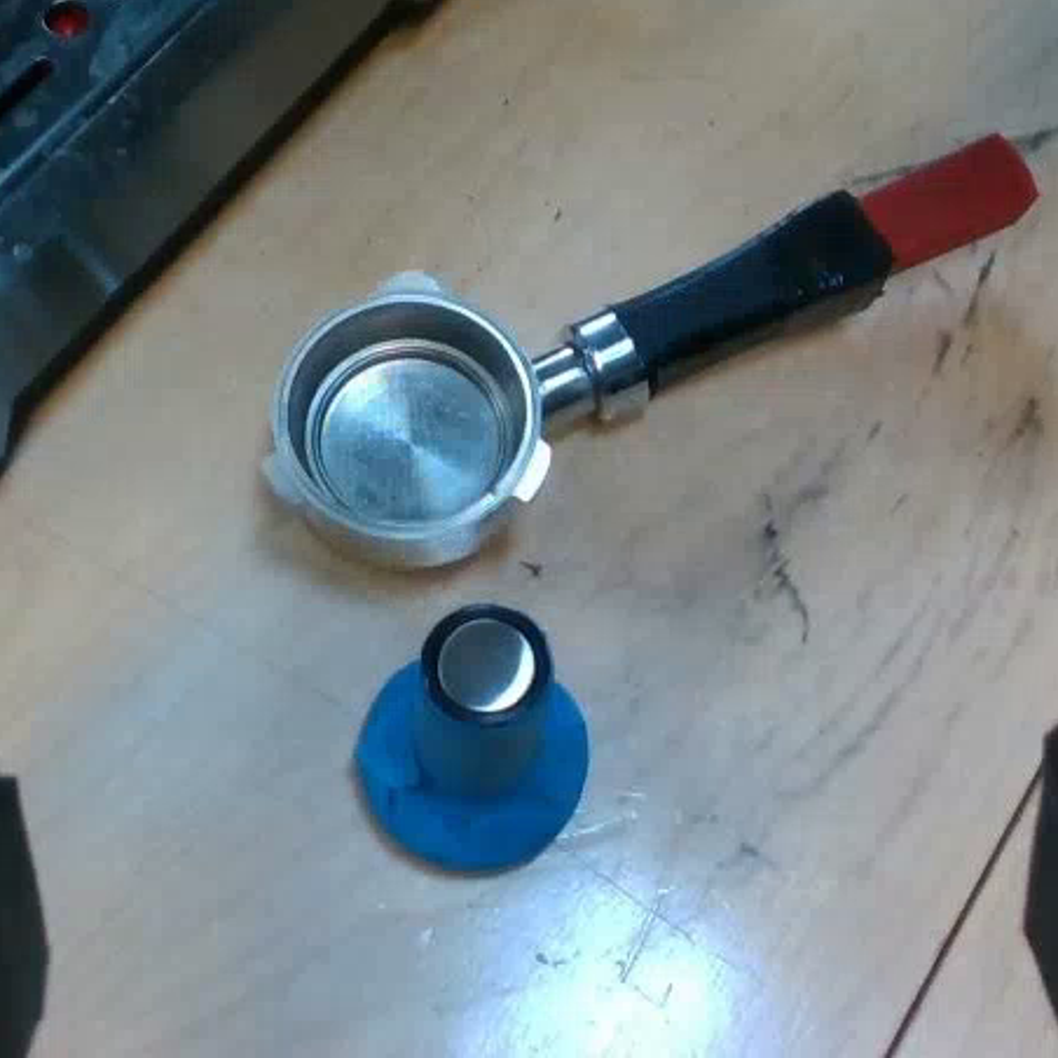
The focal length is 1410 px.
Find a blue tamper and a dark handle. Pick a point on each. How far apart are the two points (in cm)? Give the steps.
Blue tamper: at (471, 752), depth: about 26.6 cm
Dark handle: at (815, 268), depth: about 35.1 cm
Offset across the image: about 13.5 cm
Depth offset = 35.1 - 26.6 = 8.5 cm
Straight-line distance = sqrt(offset across the image^2 + depth offset^2) = sqrt(13.5^2 + 8.5^2) = 16.0 cm
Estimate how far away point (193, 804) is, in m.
0.32
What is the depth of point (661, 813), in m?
0.32
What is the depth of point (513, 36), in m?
0.41
